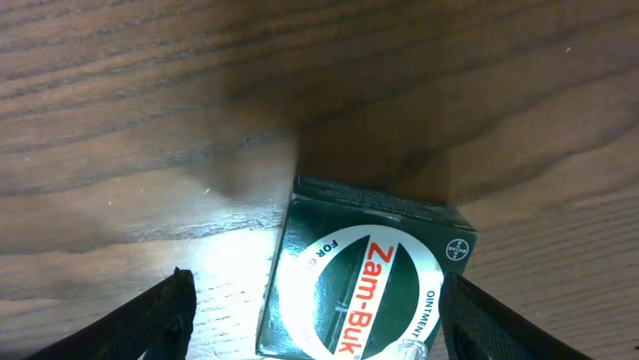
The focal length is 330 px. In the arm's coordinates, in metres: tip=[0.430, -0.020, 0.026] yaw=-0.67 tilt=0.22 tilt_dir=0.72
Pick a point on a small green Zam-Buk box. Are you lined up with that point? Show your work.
Small green Zam-Buk box: pixel (363, 290)
Where the gripper would land: (314, 277)
Error right in the image ≈ 0.017 m
Error up in the image ≈ -0.005 m
Image right, in the arm's axes = (cos(yaw), sin(yaw)) = (cos(-0.67), sin(-0.67)) = (0.784, -0.621)
Image up, in the arm's axes = (-sin(yaw), cos(yaw)) = (0.621, 0.784)
Move = error right · image right + error up · image up = 0.017 · (0.784, -0.621) + (-0.005) · (0.621, 0.784) = (0.010, -0.014) m
Target = tip + move = (0.430, -0.020) + (0.010, -0.014) = (0.440, -0.034) m
Length of the move = √(0.010² + (-0.014)²) = 0.017 m
Lined up (within 0.02 m)? 0.017 < 0.02, so yes
